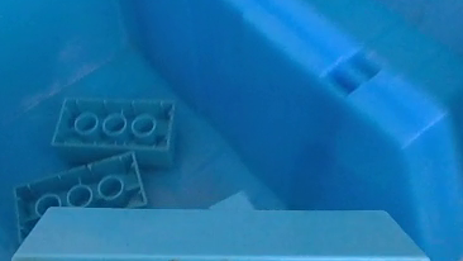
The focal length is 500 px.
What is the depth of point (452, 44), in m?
0.306
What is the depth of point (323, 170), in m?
0.207
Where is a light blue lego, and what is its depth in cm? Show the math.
Location: (108, 183)
Opposite edges: (16, 212), (141, 178)
Span in the image = √((141 - 16)² + (212 - 178)²) = 130 px
Real span ≈ 6.4 cm
Distance from the camera = focal length × real span / span in the image = 500 × 6.4 / 130 = 24.6 cm
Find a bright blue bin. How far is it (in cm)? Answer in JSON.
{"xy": [363, 4], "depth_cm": 33.7}
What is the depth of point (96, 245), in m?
0.076
